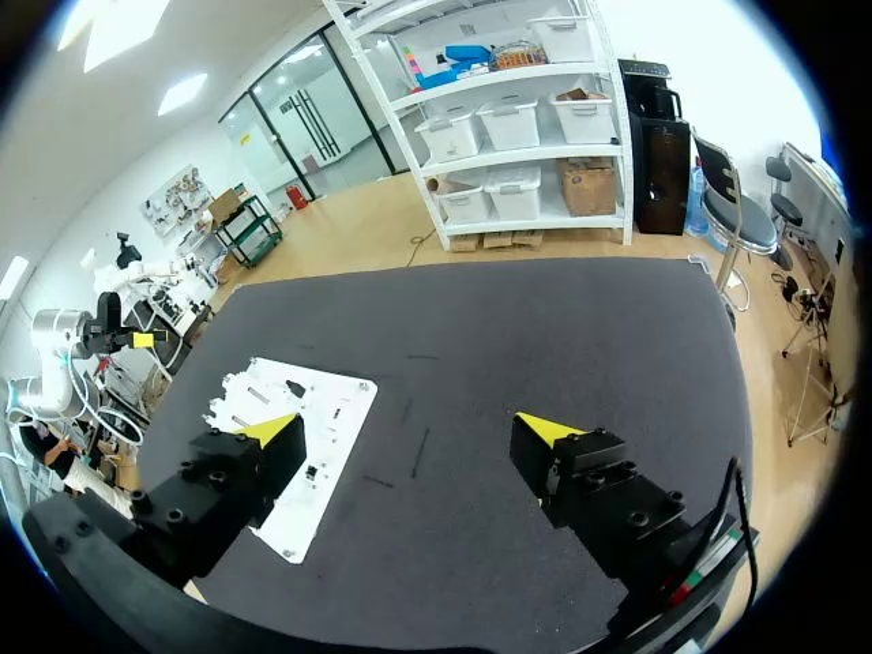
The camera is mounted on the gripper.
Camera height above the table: 27.7 cm
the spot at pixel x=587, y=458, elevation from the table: 18.9 cm
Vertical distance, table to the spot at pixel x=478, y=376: 0.0 cm
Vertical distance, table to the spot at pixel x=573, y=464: 19.0 cm
